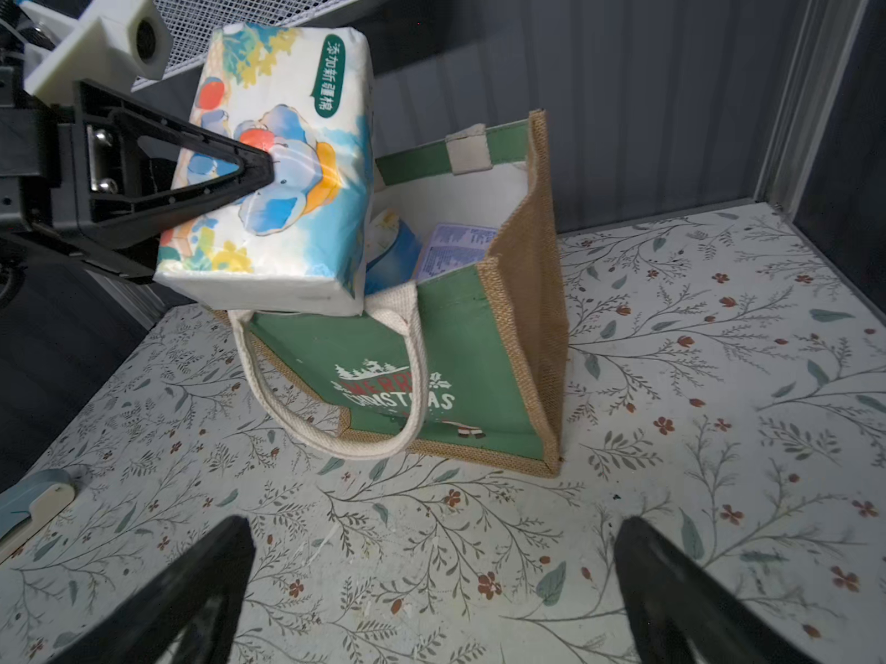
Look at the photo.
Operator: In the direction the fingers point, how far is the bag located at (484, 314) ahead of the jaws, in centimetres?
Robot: The bag located at (484, 314): 14.8 cm.
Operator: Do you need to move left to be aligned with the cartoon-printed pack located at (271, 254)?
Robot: Yes.
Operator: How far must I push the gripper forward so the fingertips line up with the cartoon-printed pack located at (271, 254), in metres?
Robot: The cartoon-printed pack located at (271, 254) is 0.116 m ahead.
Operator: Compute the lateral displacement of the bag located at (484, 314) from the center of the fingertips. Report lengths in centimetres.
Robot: 2.8 cm right, roughly.
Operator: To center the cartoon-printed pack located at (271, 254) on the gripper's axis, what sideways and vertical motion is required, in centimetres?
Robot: The sideways and vertical offset from the gripper's axis to the cartoon-printed pack located at (271, 254) is 8.4 cm left and 3.5 cm up.
